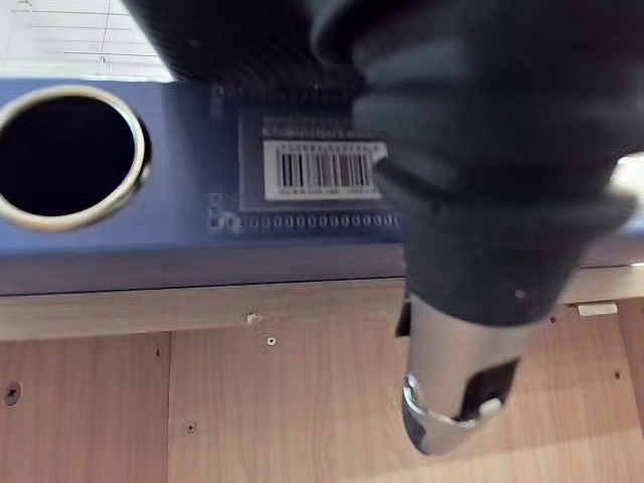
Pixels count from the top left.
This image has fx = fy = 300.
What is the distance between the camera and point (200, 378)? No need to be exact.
31cm.
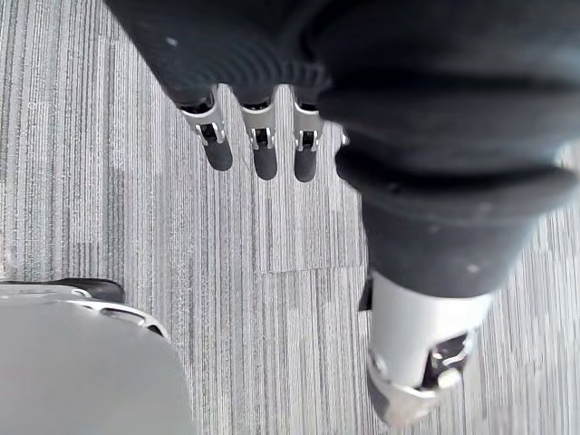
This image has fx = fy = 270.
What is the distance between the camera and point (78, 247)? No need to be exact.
48cm.
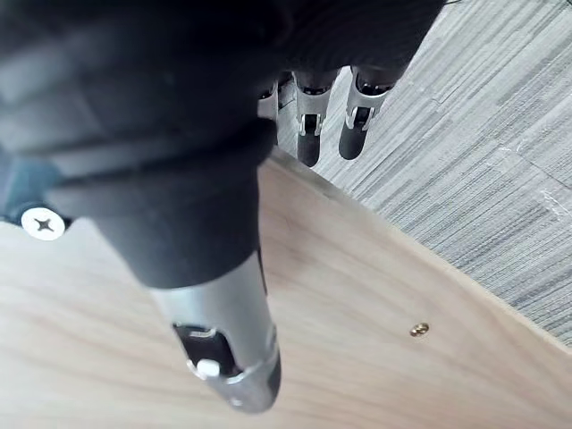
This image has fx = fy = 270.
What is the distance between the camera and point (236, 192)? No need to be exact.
6cm.
